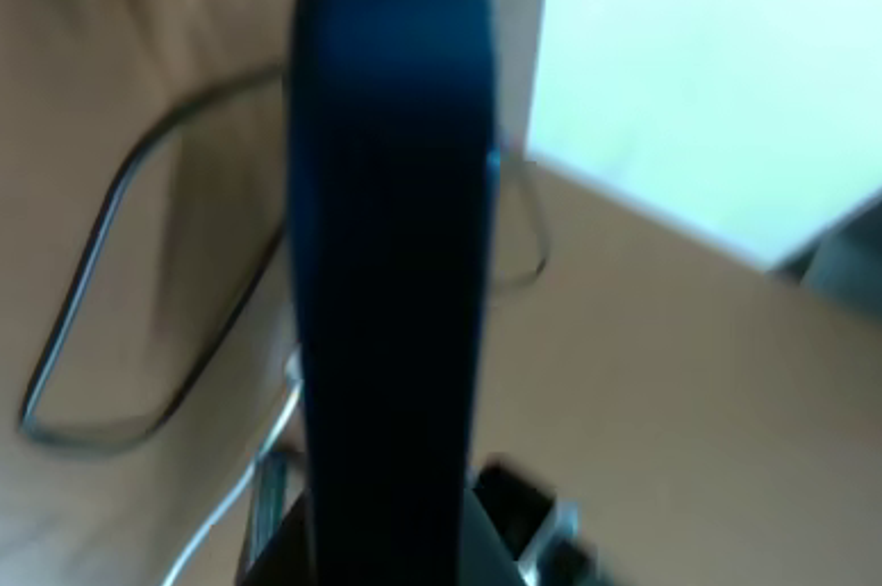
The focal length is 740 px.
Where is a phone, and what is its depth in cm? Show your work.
Location: (392, 266)
Edges: (296, 300), (483, 300)
Size in pixels = 483 - 296 = 187 px
Physical size: about 1.2 cm
Distance = focal length * physical size / size in pixels = 740 * 1.2 / 187 = 4.7 cm
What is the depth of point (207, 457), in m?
0.527
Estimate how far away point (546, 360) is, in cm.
96.2
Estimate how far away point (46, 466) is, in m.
0.330
